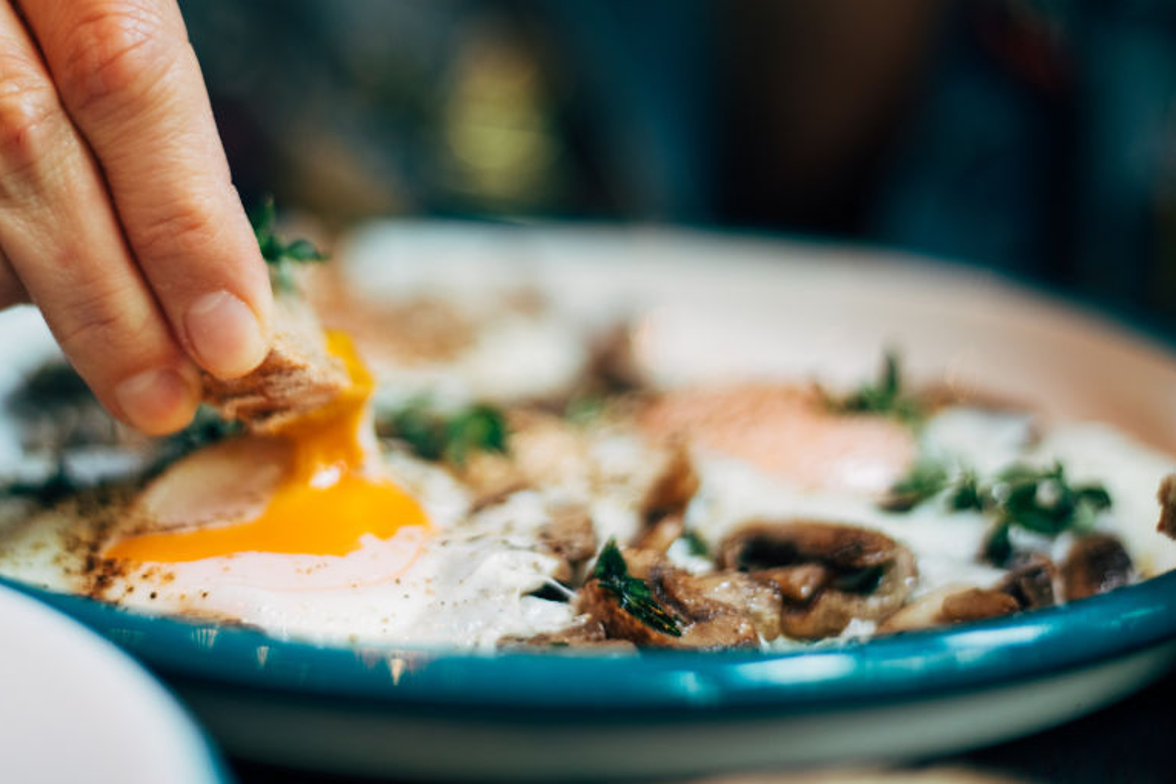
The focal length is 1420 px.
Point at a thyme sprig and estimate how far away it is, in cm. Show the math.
Position in the image: (1006, 500)
Opposite edges: (890, 488), (1104, 511)
Apparent size = sqrt((1104 - 890)^2 + (511 - 488)^2) = 215 px
Physical size: about 3.4 cm
Distance = focal length * physical size / apparent size = 1420 * 3.4 / 215 = 22.5 cm
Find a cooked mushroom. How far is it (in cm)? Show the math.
Position in the image: (843, 564)
Opposite edges: (720, 548), (907, 591)
Apparent size = sqrt((907 - 720)^2 + (591 - 548)^2) = 192 px
Physical size: about 2.7 cm
Distance = focal length * physical size / apparent size = 1420 * 2.7 / 192 = 20.0 cm
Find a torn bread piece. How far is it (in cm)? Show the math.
Position in the image: (285, 372)
Opposite edges: (229, 417), (326, 334)
Apparent size = sqrt((326 - 229)^2 + (417 - 334)^2) = 128 px
Physical size: about 1.8 cm
Distance = focal length * physical size / apparent size = 1420 * 1.8 / 128 = 20.0 cm
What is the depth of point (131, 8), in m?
0.18
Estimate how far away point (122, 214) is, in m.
0.19
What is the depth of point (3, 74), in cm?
18.5
